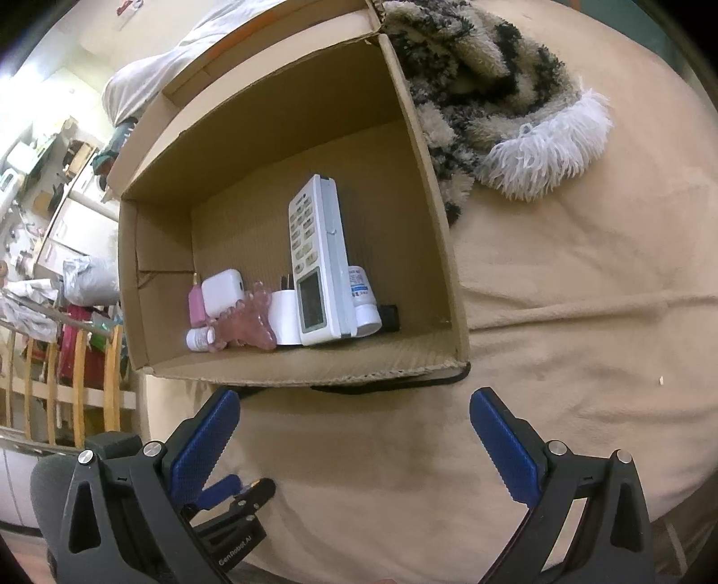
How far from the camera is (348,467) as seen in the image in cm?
18.6

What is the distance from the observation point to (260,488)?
189 millimetres

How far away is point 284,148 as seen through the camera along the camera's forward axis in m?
0.211

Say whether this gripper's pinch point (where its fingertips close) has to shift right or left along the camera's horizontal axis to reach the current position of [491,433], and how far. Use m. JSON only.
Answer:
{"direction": "right", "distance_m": 0.047}

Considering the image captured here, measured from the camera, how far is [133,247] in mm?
207

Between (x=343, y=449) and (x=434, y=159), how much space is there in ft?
0.758

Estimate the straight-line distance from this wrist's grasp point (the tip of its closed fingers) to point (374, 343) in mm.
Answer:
51

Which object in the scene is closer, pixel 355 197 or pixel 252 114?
pixel 252 114

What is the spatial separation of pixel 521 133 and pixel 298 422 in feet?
0.968

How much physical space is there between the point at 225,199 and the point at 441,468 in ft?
1.051

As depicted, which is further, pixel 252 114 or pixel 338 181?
pixel 338 181

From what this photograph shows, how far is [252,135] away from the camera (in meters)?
0.178

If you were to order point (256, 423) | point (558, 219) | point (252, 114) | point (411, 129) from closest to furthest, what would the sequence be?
point (411, 129) < point (252, 114) < point (558, 219) < point (256, 423)

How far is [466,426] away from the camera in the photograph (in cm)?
16.5

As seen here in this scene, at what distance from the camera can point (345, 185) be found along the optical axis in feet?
0.696

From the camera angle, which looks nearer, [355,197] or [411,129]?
[411,129]

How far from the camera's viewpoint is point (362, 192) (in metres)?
0.208

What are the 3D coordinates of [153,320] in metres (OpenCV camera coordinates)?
(-0.210, 0.009, 0.227)

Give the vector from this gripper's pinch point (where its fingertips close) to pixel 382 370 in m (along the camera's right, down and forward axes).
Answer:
(0.010, -0.011, -0.010)

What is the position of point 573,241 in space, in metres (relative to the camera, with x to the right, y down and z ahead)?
(0.172, -0.056, 0.165)

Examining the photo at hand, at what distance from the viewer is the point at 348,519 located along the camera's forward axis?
0.172m

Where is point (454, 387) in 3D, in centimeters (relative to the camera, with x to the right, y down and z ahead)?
(6.6, 5.2, 17.6)

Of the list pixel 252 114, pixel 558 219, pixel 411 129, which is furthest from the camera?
pixel 558 219

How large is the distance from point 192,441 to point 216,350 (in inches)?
7.99

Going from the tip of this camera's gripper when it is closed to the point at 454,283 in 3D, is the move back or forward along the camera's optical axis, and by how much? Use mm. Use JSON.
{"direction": "back", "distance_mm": 27}

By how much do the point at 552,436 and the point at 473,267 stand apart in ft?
0.448

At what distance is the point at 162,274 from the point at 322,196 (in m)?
0.199
